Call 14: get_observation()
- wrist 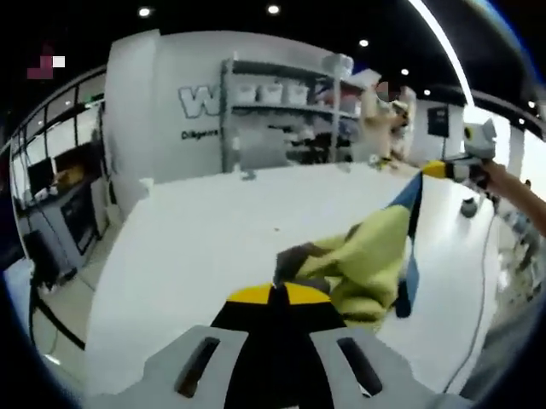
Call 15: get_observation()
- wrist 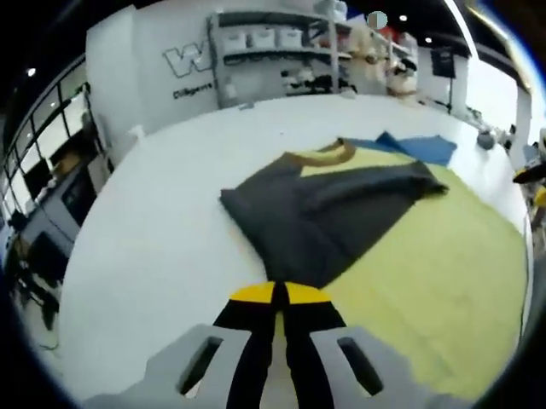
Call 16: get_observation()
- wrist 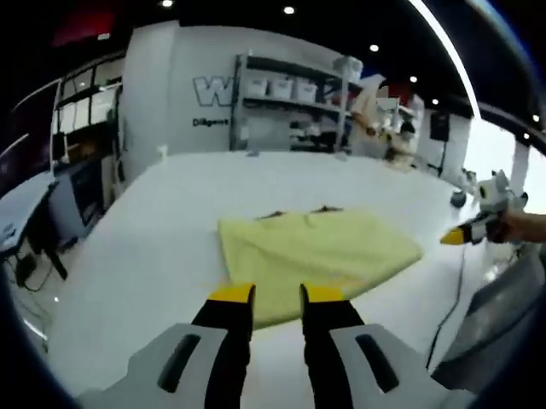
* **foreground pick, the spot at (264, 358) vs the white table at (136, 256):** spot at (264, 358)
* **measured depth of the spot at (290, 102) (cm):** 216.9
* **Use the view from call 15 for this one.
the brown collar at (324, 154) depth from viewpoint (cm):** 27.0
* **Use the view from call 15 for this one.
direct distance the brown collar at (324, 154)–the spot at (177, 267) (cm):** 25.1
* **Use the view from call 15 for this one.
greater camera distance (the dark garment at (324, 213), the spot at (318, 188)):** spot at (318, 188)
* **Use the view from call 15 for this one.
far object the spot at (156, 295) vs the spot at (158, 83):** spot at (158, 83)
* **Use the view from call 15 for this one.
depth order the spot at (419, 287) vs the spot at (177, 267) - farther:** spot at (177, 267)
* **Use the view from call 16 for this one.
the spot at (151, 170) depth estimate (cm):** 62.6
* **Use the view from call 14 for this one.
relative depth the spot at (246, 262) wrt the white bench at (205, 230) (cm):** -4.0
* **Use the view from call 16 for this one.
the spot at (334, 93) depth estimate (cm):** 266.1
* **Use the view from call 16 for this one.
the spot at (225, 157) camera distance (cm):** 89.1
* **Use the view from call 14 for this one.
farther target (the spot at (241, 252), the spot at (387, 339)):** spot at (241, 252)
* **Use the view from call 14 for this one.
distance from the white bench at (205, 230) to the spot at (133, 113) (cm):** 180.5
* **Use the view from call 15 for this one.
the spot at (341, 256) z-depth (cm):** 13.7
